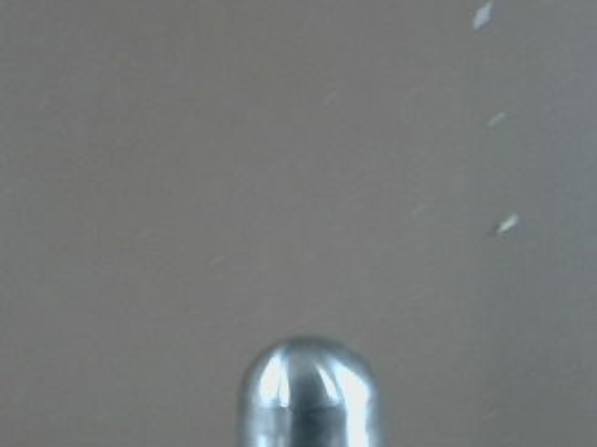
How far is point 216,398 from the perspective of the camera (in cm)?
26.5

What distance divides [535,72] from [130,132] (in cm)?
13.7

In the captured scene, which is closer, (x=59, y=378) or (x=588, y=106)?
(x=59, y=378)

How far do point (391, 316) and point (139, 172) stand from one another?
0.094 metres

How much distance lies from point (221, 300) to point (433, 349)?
68 mm

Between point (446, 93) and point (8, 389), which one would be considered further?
point (446, 93)

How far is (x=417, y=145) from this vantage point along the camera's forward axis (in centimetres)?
28.2

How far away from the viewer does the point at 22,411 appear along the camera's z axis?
0.263 metres

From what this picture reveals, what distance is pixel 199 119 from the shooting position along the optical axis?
28.1 centimetres

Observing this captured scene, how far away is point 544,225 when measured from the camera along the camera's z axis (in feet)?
0.915

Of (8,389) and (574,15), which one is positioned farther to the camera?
(574,15)

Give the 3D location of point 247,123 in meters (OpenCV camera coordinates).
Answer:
(-0.017, -0.034, 0.281)

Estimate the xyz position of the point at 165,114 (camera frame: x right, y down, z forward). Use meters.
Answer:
(-0.045, -0.037, 0.281)

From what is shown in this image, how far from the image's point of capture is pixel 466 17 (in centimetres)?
29.0

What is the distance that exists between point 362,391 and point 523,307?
0.084 m

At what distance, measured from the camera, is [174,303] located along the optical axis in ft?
0.887

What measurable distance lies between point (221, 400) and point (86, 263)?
0.061m

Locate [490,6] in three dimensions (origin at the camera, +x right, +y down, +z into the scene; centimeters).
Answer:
(6.6, -7.4, 29.1)

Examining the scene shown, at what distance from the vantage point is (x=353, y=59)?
11.28 inches

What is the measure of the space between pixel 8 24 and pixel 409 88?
139 millimetres

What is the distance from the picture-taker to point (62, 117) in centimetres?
28.0
